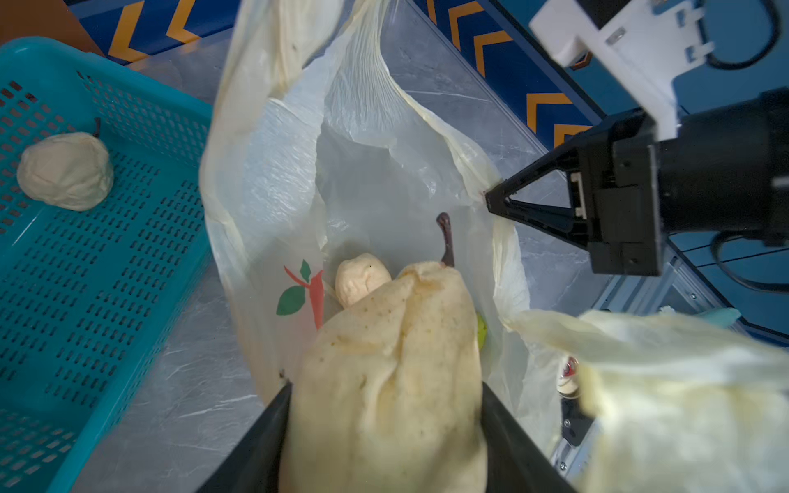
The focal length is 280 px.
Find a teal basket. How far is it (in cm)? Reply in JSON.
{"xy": [102, 269], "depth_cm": 32.2}
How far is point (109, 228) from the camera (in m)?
0.336
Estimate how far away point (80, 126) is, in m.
0.340
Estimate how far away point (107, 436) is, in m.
0.282
